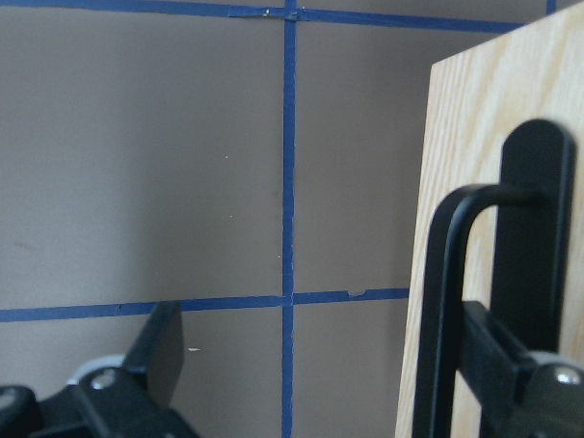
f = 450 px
**Question:** How far off is the handle @ 449,292 from the hand's fingertips? (Unit: inches) Reply in plain English.
**Answer:** My estimate: 1.8in.

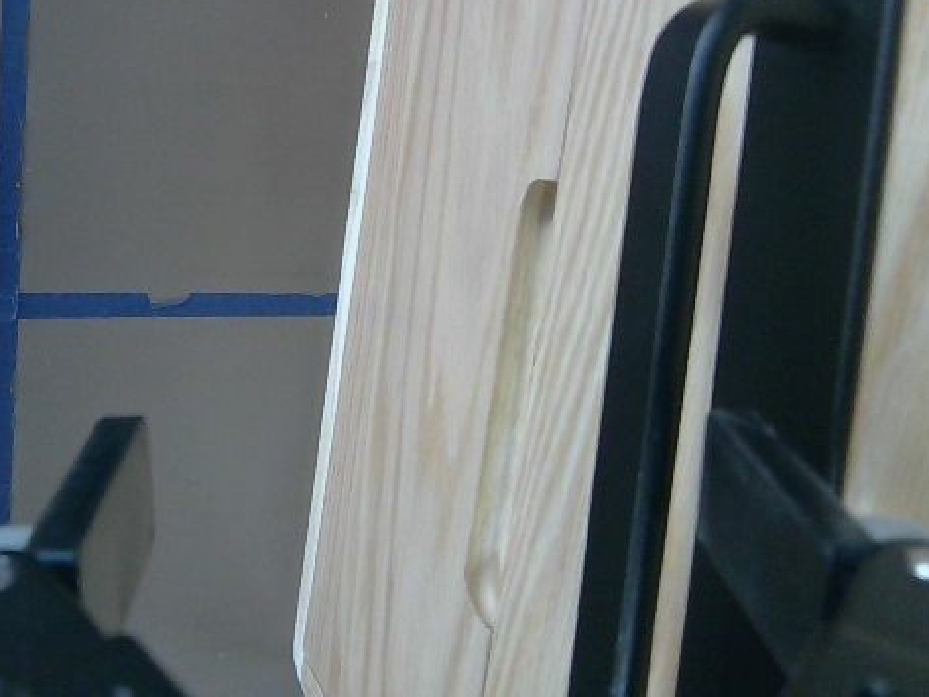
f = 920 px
**Question:** How far off is the handle bar @ 656,345 from the hand's fingertips? (Unit: inches) Reply in plain English.
**Answer:** My estimate: 1.7in.

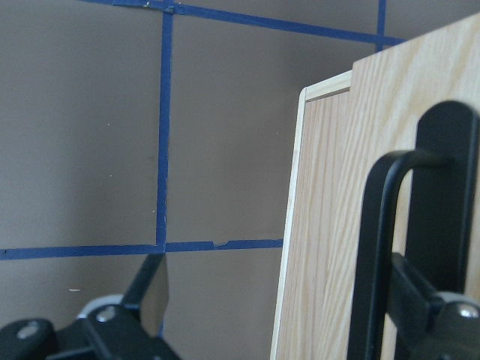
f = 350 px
**Question:** How far off is the bar @ 373,256 from the hand's fingertips? (Unit: inches) Reply in plain English.
**Answer:** My estimate: 1.8in.

